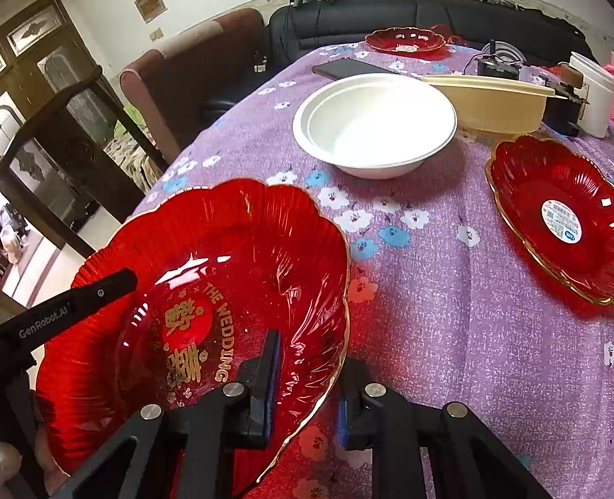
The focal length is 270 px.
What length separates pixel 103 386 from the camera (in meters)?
0.129

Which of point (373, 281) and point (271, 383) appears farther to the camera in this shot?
point (373, 281)

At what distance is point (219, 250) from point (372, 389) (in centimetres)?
14.1

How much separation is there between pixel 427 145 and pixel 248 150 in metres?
0.182

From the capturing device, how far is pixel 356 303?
155 mm

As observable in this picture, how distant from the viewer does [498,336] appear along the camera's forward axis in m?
0.120

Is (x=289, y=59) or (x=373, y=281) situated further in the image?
(x=289, y=59)

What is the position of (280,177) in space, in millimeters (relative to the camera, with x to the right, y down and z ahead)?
(-24, -66, 240)

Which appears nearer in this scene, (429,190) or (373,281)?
(373,281)

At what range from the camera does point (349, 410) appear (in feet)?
0.232

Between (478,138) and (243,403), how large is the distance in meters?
0.281

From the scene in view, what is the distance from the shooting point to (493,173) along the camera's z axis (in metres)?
0.157

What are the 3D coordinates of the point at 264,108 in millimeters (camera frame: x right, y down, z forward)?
(-56, -193, 332)

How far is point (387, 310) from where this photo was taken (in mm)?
148

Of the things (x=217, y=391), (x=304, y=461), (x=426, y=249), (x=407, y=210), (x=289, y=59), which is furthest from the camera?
(x=289, y=59)

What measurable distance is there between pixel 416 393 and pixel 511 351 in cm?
6.2

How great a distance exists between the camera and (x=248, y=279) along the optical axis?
0.169 meters

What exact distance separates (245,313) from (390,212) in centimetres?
12.0

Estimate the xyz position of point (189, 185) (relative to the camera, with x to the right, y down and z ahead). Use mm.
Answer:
(-122, -68, 259)

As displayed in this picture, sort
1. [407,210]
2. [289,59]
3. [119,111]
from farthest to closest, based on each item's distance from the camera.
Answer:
1. [289,59]
2. [119,111]
3. [407,210]

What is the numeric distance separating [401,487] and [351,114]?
268 millimetres

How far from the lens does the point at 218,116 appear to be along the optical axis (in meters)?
1.129

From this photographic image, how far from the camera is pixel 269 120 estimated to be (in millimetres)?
305
